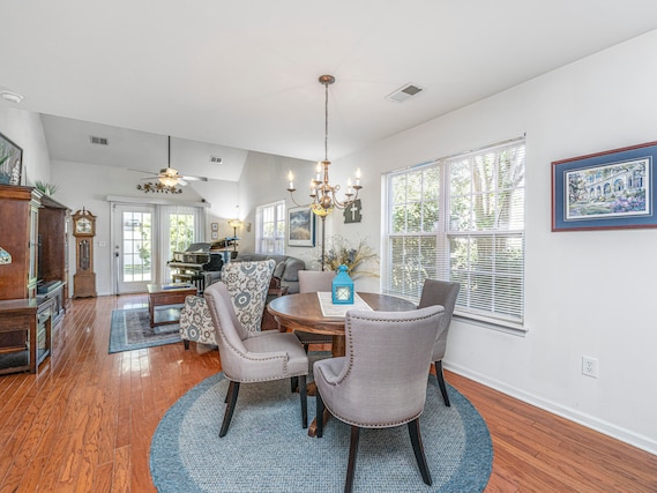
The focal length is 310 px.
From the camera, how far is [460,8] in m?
1.70

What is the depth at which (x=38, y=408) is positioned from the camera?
7.21 ft

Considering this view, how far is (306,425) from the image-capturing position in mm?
2027

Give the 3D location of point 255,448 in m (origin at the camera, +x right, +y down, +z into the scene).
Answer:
(-0.43, 1.19, 1.82)

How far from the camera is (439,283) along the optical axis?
8.16 feet

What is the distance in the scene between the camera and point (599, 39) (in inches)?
77.8

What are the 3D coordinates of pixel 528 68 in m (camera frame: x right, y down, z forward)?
(1.46, -1.30, 2.29)

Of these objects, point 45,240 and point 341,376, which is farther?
point 45,240

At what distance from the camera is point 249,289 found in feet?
10.2

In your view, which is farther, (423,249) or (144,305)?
(144,305)

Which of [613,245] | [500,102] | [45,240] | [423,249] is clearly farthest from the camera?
[45,240]

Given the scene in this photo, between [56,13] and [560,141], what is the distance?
3331 millimetres

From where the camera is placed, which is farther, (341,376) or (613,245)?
(613,245)

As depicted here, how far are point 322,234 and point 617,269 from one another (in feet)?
11.5

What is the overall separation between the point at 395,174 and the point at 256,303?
2.20 metres

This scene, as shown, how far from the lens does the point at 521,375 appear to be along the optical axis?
249 cm

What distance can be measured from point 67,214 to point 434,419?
6872 millimetres

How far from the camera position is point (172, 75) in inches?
93.5

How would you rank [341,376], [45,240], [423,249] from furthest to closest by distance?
[45,240] → [423,249] → [341,376]

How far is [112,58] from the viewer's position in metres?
2.15

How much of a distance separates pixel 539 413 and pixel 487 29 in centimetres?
261

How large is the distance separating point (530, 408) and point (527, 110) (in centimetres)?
230

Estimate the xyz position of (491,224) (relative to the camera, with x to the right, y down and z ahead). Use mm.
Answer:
(1441, -194, 2776)
